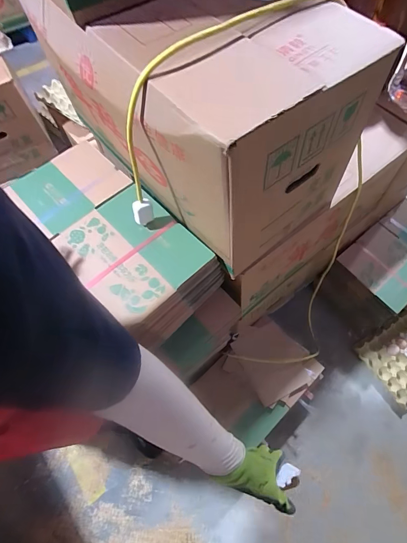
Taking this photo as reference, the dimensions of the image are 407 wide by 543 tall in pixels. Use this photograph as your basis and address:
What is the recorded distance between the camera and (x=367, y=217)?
3.165 feet

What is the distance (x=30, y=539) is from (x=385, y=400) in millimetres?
1323

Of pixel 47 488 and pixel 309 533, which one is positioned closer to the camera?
pixel 309 533

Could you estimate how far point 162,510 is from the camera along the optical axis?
3.318 ft

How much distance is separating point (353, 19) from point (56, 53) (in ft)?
1.486

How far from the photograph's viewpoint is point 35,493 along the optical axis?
43.21 inches

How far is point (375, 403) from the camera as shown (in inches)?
43.17

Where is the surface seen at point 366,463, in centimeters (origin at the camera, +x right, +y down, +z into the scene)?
(59.2, 69.0, 99.5)

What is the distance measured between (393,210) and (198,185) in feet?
3.341

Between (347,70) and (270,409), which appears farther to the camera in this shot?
(270,409)

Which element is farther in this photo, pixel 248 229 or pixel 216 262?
pixel 216 262

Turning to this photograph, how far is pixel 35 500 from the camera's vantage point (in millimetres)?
1084

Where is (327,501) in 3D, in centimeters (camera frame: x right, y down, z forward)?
(42.3, 77.5, 94.1)

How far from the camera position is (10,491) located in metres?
1.110

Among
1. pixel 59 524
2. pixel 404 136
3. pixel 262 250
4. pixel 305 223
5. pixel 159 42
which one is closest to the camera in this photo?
pixel 159 42

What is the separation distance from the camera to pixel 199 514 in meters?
0.987

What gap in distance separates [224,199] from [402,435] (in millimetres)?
1187

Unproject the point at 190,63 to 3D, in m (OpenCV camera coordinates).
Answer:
(-0.009, -0.259, 0.411)

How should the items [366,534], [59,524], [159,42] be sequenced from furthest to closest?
[59,524]
[366,534]
[159,42]

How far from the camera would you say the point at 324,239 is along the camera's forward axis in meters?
0.815

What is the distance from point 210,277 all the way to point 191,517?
895 millimetres

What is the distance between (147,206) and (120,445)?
0.971 m

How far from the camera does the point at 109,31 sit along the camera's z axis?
45.6 cm
